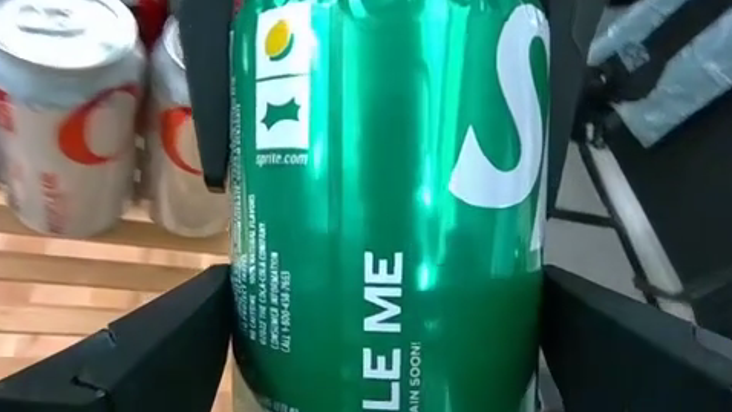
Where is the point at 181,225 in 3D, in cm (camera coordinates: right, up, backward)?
(-10.3, -1.1, -27.1)

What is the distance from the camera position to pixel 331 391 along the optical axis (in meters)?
0.08

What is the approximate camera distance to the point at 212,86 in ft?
0.29

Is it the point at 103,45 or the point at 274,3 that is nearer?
the point at 274,3

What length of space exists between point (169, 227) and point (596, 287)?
0.24 m

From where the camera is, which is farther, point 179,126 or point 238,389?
point 179,126

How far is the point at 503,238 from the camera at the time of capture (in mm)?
81

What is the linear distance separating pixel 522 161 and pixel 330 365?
0.04 meters

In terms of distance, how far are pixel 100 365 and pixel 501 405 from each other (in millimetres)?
63

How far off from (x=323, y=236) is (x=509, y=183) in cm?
3.1

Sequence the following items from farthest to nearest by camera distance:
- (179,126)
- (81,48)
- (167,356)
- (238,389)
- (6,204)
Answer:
(6,204) → (179,126) → (81,48) → (238,389) → (167,356)

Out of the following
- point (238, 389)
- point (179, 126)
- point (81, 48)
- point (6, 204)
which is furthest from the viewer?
point (6, 204)

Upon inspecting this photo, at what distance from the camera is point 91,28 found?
170 millimetres

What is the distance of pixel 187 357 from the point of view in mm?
79

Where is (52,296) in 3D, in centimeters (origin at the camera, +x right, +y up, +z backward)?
(-15.2, -4.4, -23.2)

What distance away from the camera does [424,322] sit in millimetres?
77

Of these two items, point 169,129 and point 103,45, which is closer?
point 103,45

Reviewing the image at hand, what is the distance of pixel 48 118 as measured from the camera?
18.1 cm

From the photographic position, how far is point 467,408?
8.1 centimetres

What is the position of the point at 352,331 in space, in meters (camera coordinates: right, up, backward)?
(-0.002, -0.019, -0.077)

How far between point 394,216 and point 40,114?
0.17 metres

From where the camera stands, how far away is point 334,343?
7.8 centimetres

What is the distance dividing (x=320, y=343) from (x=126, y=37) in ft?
0.51
